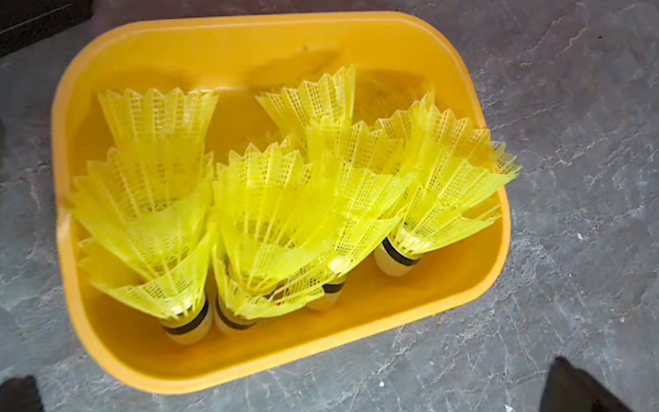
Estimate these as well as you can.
1. 0.1 metres — is the spot at pixel (183, 141) closer than that to the camera? Return JSON.
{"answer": false}
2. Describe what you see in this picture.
A yellow-orange tub with rounded corners holds a bunch of bright yellow shuttlecocks, some stacked inside each other. It sits on a grey surface with a marbled pattern. Dark shapes show at the lower corners, and part of a black object is visible at the top left.
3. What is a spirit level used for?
It is used to check whether a surface is perfectly horizontal or vertical.
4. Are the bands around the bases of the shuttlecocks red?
No, they are black.
5. Need depth of the smooth round-cornered storage box at pixel (241, 368) from the camera. I need it in metres. Return JSON.
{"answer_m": 0.248}
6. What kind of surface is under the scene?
A dark grey, marbled surface.
7. The smooth round-cornered storage box at pixel (241, 368) is how far from the spot at pixel (619, 257)? I need it in metres. Return JSON.
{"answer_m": 0.342}
